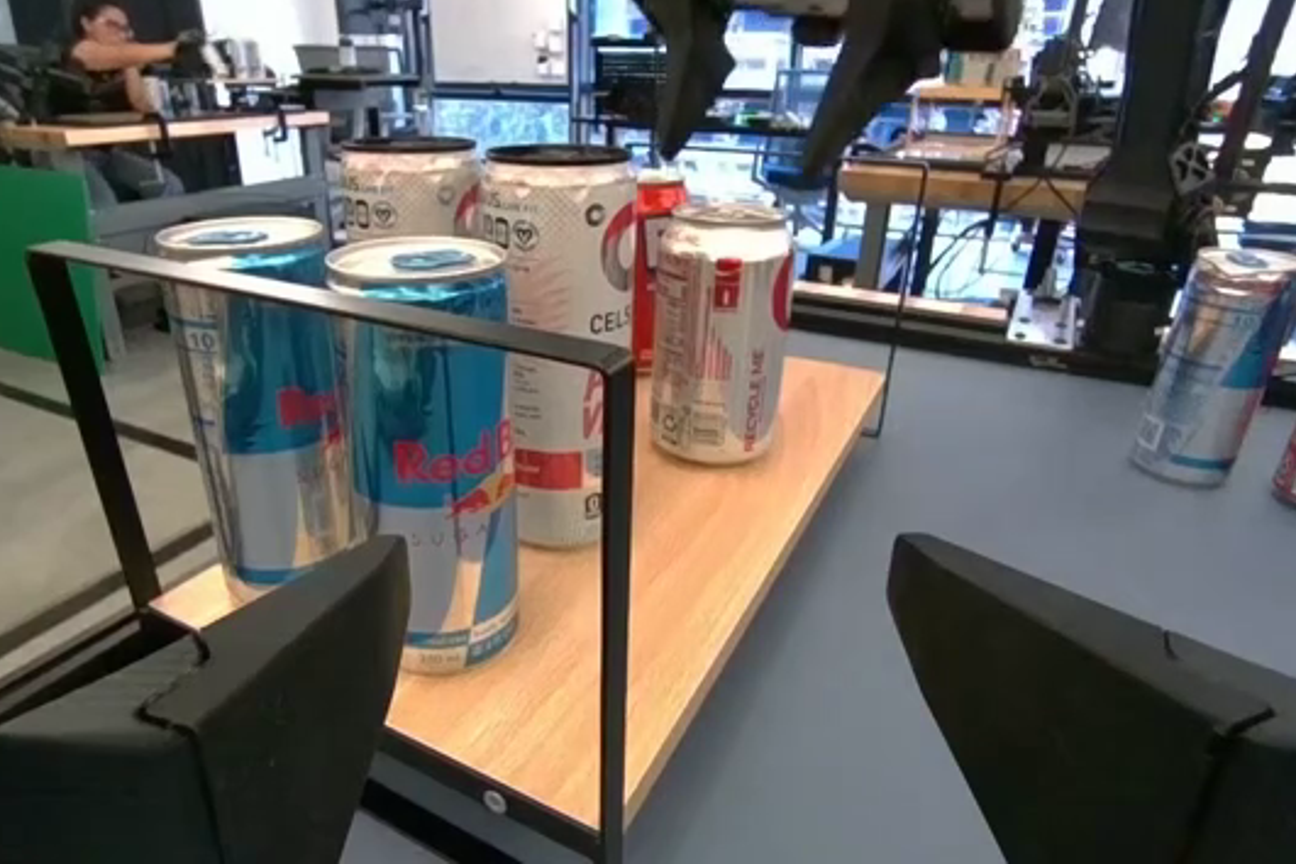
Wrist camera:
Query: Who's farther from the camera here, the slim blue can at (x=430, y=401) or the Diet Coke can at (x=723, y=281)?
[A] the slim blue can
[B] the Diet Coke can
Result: B
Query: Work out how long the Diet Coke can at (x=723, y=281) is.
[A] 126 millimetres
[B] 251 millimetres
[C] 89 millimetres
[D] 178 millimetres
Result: A
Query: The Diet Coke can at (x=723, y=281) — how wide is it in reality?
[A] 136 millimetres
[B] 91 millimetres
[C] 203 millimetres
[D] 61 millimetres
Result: D
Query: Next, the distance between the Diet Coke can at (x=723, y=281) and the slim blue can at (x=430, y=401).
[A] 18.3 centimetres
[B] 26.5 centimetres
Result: A
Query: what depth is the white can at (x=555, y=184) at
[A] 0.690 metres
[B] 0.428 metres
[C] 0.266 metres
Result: C
